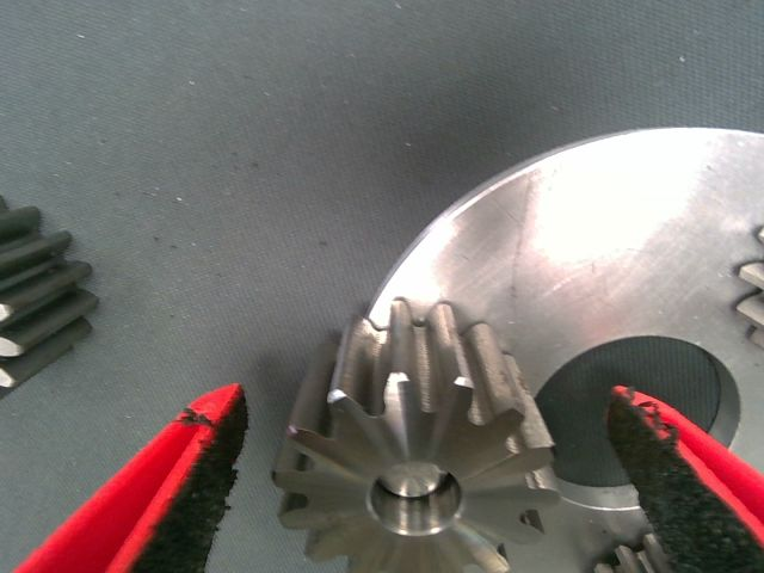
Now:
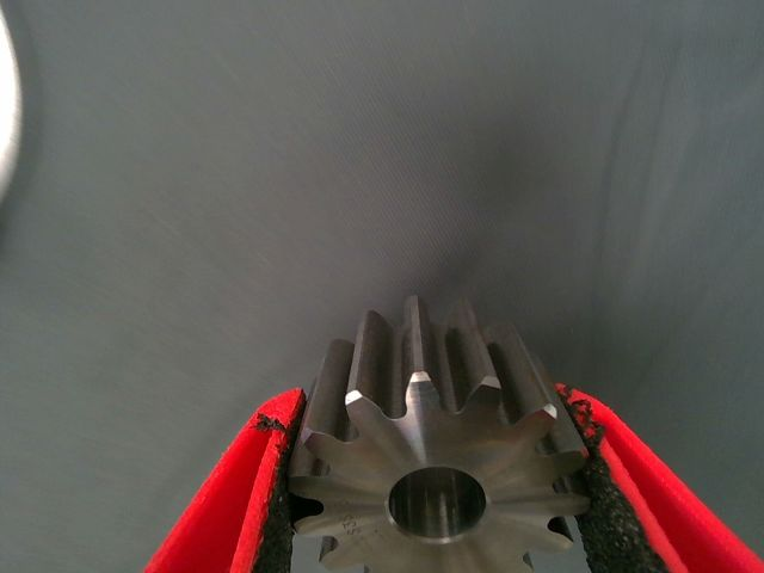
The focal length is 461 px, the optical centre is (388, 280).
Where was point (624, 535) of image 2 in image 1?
on the gripper
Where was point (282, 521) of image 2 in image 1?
on the gripper
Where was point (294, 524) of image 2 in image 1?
on the gripper
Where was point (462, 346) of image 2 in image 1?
on the gripper
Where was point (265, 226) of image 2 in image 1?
out of view
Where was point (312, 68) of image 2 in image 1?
out of view
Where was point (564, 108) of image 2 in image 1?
out of view
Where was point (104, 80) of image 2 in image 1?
out of view
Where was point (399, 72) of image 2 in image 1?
out of view
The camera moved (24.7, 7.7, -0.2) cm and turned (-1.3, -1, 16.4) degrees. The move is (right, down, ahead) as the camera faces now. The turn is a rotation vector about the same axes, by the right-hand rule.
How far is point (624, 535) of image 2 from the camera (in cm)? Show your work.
Same point in image 1: it moves with the camera, so can't triangulate
Estimated depth ≈ 6.7 cm
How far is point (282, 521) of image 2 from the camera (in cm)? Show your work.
Same point in image 1: it moves with the camera, so can't triangulate
Estimated depth ≈ 7.2 cm
